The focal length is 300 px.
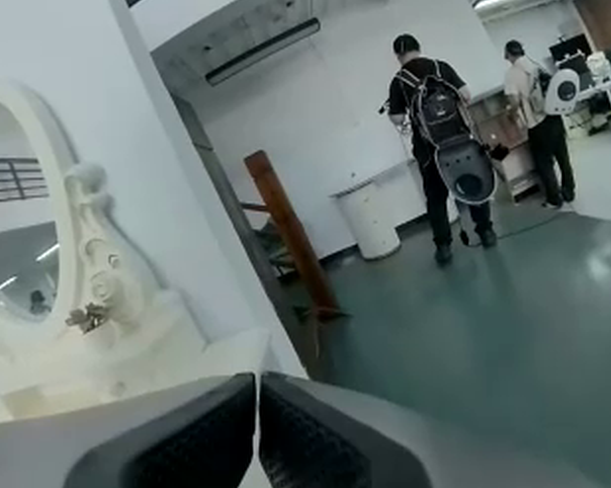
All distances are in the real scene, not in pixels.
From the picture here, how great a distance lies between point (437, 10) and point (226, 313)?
404.9cm

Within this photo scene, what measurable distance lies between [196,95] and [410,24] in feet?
8.349

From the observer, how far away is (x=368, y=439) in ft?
0.223

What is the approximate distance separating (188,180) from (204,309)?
0.791 ft

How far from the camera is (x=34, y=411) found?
0.506 metres

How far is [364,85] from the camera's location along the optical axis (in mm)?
2902

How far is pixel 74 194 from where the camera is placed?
44.8 cm

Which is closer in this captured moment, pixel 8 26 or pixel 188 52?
pixel 8 26

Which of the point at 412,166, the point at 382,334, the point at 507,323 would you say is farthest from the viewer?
the point at 412,166

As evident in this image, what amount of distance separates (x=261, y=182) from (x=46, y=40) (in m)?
1.493

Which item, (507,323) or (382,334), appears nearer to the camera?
(507,323)

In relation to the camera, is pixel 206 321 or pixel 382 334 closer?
pixel 206 321

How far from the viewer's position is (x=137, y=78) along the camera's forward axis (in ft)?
1.475

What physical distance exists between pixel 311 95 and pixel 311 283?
78.17 inches

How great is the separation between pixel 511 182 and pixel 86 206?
140.45 inches

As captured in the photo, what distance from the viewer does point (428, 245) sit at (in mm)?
2692

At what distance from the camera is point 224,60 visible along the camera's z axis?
2674 millimetres

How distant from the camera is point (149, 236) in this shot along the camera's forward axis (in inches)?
19.94

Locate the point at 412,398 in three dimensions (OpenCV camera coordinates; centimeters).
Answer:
(44.9, 63.4, 115.9)

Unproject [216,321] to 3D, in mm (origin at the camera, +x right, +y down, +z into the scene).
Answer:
(-164, 147, 538)

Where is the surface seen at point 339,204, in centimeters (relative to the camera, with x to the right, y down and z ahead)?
(32.9, -37.9, 287.6)

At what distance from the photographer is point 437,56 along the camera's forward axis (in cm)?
291.1

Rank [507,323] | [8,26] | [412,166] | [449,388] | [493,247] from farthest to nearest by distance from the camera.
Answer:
[412,166], [493,247], [507,323], [449,388], [8,26]
